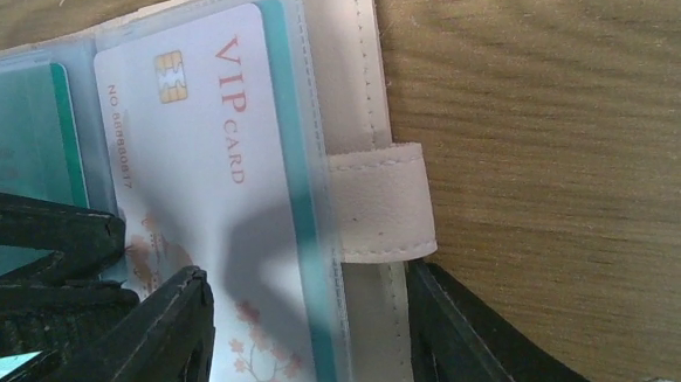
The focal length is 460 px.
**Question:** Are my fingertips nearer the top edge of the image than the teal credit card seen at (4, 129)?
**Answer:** No.

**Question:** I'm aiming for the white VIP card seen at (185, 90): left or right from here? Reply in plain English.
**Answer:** To line up with the white VIP card seen at (185, 90), the gripper must shift left.

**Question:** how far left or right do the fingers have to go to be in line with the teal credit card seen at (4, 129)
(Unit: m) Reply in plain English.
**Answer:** Lining my fingers up with the teal credit card seen at (4, 129) takes a sideways move of 0.086m to the left.

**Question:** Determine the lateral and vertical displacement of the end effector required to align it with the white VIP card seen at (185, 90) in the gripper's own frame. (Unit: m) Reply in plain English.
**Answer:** To line the gripper up with the white VIP card seen at (185, 90) in its own frame, it should move 0.028m to the left and 0.035m up.

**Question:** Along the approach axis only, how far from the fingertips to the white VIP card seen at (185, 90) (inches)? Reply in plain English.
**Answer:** The along-axis distance from the fingertips to the white VIP card seen at (185, 90) works out to 1.0in.

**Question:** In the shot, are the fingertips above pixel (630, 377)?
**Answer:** Yes.

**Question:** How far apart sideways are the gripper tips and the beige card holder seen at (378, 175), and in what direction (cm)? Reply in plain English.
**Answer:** For the fingers to line up with the beige card holder seen at (378, 175), the hand should shift 1.3cm to the right.

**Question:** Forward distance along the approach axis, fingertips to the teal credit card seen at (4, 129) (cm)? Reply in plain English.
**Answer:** Along where the gripper points, the separation between its tips and the teal credit card seen at (4, 129) is 4.4cm.

